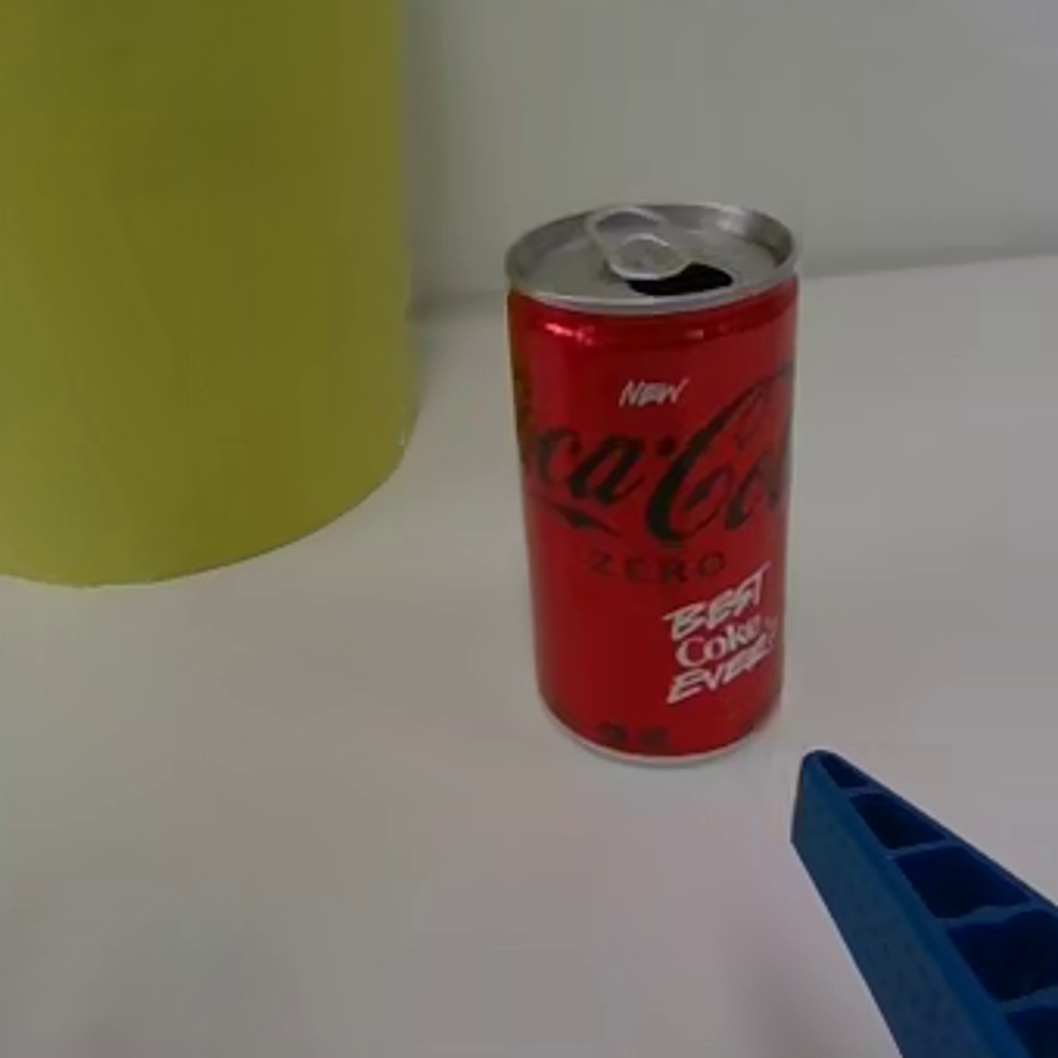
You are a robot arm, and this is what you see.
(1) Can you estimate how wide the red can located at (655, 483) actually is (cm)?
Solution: About 4.9 centimetres, judging by the image.
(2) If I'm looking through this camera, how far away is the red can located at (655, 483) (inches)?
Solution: Estimated at 8.5 inches.
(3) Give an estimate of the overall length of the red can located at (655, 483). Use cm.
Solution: close to 11.1 centimetres
